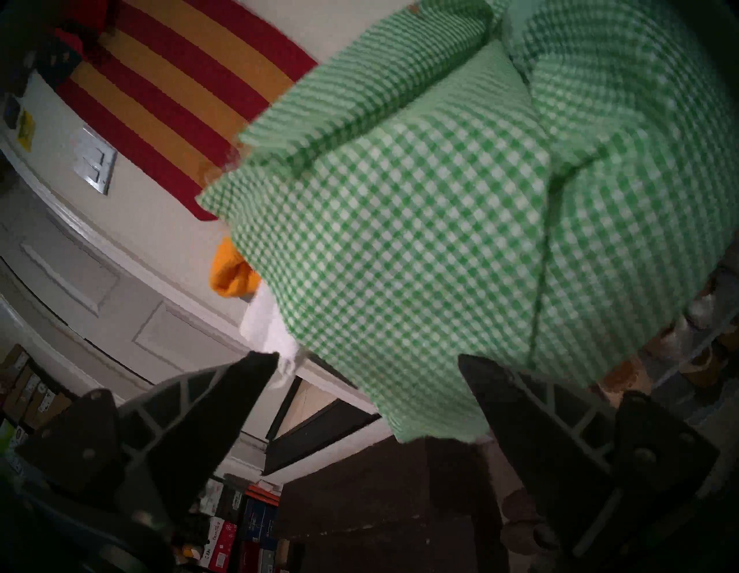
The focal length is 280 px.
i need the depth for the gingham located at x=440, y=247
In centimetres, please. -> About 11.0cm
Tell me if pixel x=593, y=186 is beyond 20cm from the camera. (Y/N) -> N
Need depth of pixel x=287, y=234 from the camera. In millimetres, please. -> About 141mm
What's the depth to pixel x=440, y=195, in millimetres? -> About 101mm
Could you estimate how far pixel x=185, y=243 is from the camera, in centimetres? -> About 57.1cm
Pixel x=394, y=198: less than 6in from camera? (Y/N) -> Y
